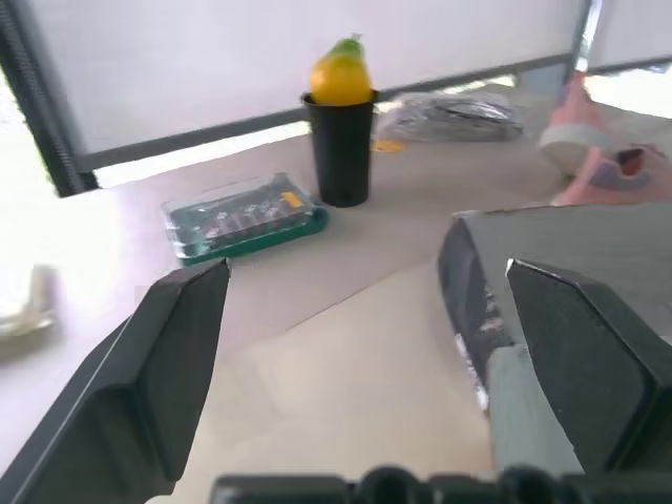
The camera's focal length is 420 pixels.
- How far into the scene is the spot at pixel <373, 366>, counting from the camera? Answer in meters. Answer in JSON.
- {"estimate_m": 0.266}
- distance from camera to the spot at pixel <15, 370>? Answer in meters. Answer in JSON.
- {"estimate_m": 0.276}
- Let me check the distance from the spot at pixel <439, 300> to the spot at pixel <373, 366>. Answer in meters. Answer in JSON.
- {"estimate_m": 0.082}
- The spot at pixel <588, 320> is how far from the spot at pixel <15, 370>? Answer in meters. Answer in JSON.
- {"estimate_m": 0.338}
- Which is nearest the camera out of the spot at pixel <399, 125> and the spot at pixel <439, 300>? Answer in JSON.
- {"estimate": "spot at pixel <439, 300>"}
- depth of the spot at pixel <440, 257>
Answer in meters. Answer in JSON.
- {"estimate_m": 0.323}
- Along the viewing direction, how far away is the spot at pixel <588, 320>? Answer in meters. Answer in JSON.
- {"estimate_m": 0.073}
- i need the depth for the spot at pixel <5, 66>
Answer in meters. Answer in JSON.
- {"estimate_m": 0.556}
